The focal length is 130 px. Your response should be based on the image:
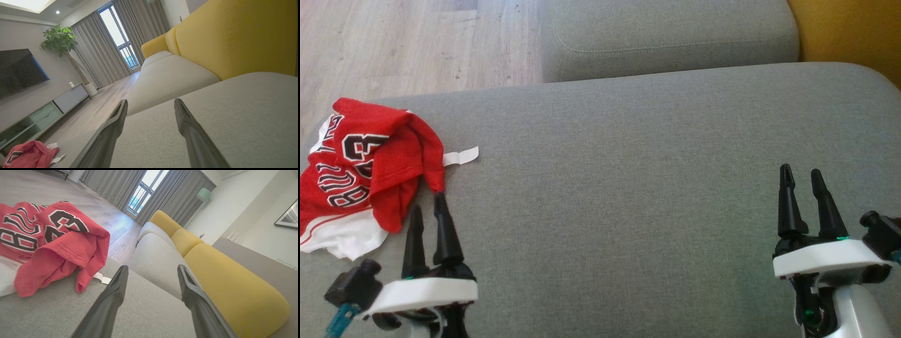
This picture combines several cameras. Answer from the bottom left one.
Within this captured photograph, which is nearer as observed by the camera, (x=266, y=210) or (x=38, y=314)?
(x=38, y=314)

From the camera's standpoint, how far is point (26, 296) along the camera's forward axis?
0.17 meters

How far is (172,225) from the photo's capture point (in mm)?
2788

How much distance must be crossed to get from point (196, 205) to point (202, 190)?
1.994ft

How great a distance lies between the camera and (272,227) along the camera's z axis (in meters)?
1.50

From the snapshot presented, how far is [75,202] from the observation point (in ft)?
5.82

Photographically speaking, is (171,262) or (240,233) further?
(240,233)

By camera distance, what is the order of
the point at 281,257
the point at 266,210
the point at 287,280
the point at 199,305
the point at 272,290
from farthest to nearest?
the point at 266,210, the point at 281,257, the point at 287,280, the point at 272,290, the point at 199,305

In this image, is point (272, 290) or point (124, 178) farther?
point (124, 178)

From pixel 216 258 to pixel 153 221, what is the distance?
1887 mm

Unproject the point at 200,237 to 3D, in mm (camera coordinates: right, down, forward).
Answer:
(978, -313, 2384)

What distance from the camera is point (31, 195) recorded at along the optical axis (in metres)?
1.18

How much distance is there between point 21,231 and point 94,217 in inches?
68.81

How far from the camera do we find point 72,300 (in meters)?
0.22

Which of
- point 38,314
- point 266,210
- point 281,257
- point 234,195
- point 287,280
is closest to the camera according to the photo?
point 38,314

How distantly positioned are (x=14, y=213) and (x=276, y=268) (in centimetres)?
147.2

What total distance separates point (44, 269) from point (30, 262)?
0.02 m

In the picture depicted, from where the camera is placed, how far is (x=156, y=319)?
30.3 cm

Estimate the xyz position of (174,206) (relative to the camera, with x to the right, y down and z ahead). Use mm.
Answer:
(698, -1299, 3522)

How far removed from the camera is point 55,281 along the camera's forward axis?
0.746 ft

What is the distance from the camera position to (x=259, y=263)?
111.0 centimetres

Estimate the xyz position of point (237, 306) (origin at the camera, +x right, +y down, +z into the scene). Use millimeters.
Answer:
(536, 316, 721)

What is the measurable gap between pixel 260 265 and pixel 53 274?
146.4cm
